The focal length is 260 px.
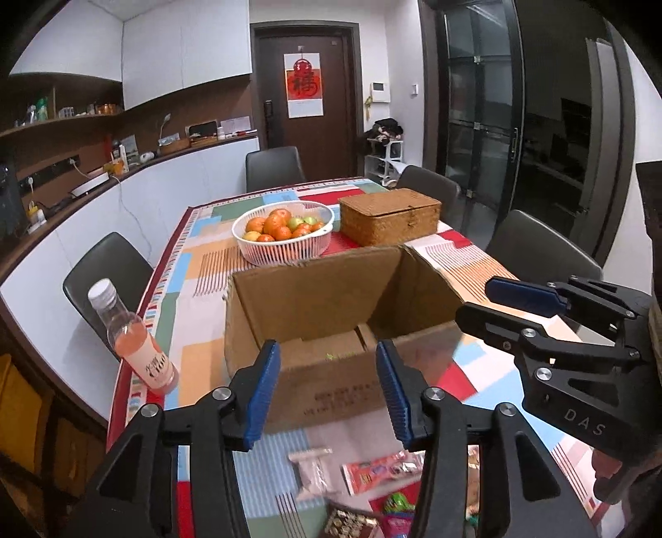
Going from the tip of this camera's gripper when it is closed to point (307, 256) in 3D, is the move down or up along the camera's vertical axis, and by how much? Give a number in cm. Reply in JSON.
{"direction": "up", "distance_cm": 9.1}

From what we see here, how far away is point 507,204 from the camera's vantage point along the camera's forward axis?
1237 mm

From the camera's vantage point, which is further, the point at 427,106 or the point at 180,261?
the point at 427,106

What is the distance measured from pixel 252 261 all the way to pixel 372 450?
1.535 ft

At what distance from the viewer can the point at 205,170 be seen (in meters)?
1.630

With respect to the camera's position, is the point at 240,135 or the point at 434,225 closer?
the point at 434,225

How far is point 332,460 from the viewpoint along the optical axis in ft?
0.802

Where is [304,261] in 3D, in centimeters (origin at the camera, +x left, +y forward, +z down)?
(2.8, 30.7, -2.4)

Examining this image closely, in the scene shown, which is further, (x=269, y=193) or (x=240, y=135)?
(x=240, y=135)

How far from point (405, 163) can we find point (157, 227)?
7.071 feet

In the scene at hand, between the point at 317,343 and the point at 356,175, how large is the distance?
91.23 inches

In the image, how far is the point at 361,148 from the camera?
2173 mm

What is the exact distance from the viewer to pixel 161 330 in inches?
16.39

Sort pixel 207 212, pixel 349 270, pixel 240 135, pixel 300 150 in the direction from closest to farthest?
pixel 349 270, pixel 207 212, pixel 240 135, pixel 300 150

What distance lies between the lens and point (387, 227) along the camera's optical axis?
58.4 cm

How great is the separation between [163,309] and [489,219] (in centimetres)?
183.7

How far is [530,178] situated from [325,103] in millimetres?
1870

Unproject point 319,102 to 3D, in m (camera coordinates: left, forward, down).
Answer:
(0.083, 1.960, -1.681)

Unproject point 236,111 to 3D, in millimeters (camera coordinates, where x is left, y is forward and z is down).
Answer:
(754, 1646, -1397)

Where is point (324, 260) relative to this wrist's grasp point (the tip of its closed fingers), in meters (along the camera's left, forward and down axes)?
(0.004, 0.180, -0.061)

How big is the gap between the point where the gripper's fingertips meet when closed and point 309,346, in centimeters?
25.7

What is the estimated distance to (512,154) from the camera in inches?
41.39

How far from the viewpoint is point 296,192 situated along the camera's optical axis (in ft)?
3.416

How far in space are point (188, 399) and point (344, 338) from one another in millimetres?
263

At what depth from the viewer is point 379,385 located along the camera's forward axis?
24.3cm

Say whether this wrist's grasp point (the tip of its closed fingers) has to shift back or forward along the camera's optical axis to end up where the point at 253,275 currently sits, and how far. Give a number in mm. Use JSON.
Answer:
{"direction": "forward", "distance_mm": 166}

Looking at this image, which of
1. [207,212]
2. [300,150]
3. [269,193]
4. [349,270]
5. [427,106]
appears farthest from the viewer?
[300,150]
